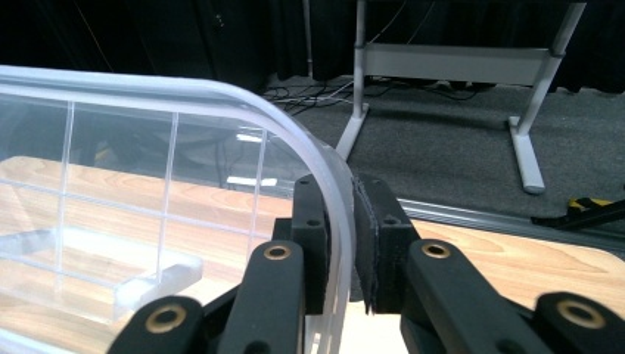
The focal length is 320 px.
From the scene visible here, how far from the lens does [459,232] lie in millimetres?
334

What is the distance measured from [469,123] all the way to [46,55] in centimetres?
178.9

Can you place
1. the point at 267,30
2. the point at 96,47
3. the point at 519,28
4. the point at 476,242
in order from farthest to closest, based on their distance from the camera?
the point at 267,30 > the point at 519,28 > the point at 96,47 > the point at 476,242

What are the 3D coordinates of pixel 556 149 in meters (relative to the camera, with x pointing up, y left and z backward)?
(0.125, -1.074, -1.390)

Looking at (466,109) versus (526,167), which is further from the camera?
(466,109)

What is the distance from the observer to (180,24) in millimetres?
1282

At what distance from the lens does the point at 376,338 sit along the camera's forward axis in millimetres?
262

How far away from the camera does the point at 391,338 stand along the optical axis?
0.857ft

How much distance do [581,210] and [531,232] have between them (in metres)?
0.209

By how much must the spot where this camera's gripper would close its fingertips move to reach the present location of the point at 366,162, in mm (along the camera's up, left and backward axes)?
(75, -233, -1297)

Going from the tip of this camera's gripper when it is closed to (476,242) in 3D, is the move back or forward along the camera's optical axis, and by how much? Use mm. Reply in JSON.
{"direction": "forward", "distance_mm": 212}

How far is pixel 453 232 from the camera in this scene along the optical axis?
1.099 ft

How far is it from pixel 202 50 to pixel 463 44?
1221mm

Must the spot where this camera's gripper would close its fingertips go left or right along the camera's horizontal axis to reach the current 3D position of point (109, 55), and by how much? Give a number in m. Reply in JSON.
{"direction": "left", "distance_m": 0.797}

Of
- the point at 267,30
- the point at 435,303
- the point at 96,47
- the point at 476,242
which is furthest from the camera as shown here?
the point at 267,30

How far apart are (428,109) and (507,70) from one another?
1.370ft

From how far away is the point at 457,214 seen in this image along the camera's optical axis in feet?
3.828

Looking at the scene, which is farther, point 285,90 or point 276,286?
point 285,90

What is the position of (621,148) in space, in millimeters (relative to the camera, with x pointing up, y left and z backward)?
(129, -1335, -1370)

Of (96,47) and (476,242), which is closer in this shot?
(476,242)

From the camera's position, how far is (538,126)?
151.9 centimetres

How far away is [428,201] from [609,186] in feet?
2.279

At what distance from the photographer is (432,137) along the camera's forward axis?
4.933 ft

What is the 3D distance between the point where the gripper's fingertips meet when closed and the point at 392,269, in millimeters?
40

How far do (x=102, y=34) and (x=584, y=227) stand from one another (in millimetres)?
1824

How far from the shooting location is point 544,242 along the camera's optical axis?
320 mm

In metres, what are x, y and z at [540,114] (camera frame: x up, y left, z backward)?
(0.320, -1.147, -1.590)
